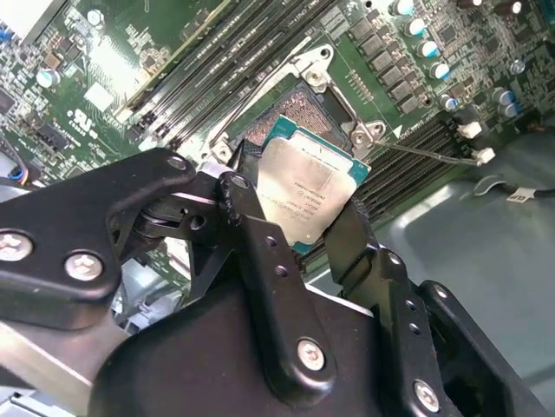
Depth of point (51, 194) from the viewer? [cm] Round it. Roughly 7 cm.
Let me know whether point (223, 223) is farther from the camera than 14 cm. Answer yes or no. No.
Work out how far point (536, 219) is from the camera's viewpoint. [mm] Roughly 176 mm.
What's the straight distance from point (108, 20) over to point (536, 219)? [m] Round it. Roughly 0.25 m.
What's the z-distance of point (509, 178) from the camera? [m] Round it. Roughly 0.20 m.
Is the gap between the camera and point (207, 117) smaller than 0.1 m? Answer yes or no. No.
